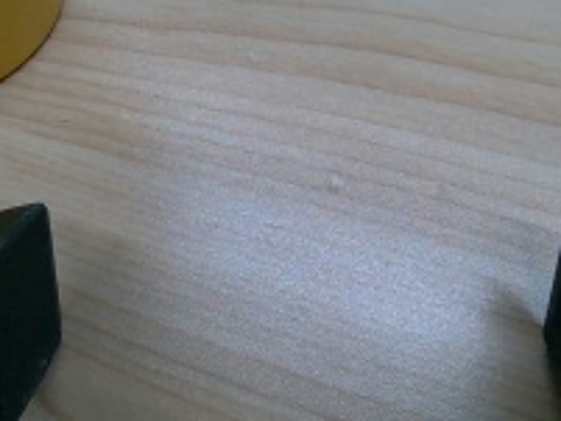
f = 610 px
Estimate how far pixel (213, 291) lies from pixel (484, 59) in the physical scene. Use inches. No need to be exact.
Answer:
3 in.
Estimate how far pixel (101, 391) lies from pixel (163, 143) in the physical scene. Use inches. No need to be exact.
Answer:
2 in.
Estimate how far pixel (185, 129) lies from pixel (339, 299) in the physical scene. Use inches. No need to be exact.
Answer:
2 in.
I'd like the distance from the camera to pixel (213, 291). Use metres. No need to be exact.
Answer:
0.10 m.
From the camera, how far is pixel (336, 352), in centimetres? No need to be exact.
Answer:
10 cm.
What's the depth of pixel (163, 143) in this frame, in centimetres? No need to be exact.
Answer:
12 cm.
